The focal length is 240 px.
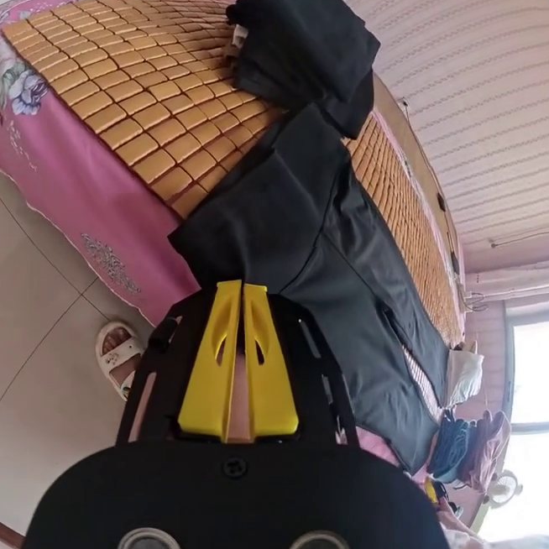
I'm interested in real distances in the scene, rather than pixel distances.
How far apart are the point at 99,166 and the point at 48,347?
1.895 ft

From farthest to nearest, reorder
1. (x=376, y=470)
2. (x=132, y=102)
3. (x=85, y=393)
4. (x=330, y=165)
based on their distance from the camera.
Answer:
1. (x=85, y=393)
2. (x=330, y=165)
3. (x=132, y=102)
4. (x=376, y=470)

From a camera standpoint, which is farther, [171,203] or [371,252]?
[371,252]

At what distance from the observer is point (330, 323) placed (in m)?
0.301

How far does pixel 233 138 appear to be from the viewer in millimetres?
251

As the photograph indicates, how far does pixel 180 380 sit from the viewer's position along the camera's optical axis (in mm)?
66

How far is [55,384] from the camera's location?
0.408 metres

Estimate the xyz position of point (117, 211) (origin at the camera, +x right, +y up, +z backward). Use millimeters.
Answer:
(-139, 58, -178)

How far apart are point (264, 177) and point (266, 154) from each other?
0.132 ft

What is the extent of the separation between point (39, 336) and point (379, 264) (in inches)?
32.46

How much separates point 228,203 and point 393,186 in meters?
0.591

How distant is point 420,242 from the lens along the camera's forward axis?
0.729 metres

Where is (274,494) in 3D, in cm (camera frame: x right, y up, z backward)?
(0.2, -4.9, -3.9)

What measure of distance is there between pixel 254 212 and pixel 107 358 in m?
0.557

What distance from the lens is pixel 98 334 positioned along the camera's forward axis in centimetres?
50.9

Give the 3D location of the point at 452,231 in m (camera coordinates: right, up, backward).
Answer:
(1.398, 0.339, -1.550)

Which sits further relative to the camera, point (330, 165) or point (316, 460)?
point (330, 165)

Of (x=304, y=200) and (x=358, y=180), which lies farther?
(x=358, y=180)

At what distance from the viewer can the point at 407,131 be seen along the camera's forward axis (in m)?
1.205

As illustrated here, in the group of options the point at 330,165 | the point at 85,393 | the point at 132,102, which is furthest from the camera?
the point at 85,393

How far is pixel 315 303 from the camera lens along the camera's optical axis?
28.6 cm

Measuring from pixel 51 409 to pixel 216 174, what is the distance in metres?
0.720

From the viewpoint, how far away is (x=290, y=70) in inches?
9.84
